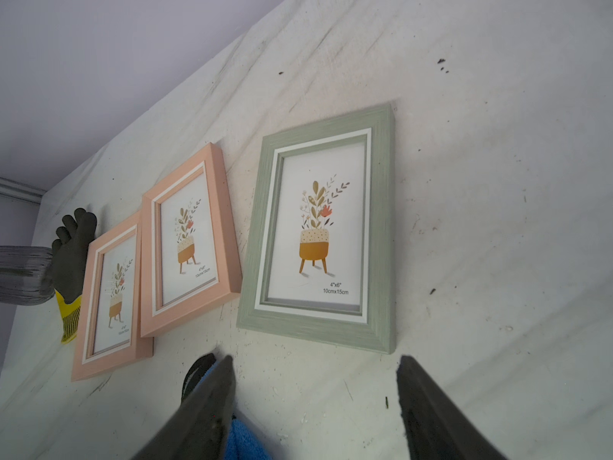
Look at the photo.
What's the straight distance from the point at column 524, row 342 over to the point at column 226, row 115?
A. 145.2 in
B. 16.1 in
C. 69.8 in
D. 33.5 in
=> B
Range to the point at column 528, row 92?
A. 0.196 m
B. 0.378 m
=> A
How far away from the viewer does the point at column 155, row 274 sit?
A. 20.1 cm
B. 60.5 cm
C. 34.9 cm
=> C
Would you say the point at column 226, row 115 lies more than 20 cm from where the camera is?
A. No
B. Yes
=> B
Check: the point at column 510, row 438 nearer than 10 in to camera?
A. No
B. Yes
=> B
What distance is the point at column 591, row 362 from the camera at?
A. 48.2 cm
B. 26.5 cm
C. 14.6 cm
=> C
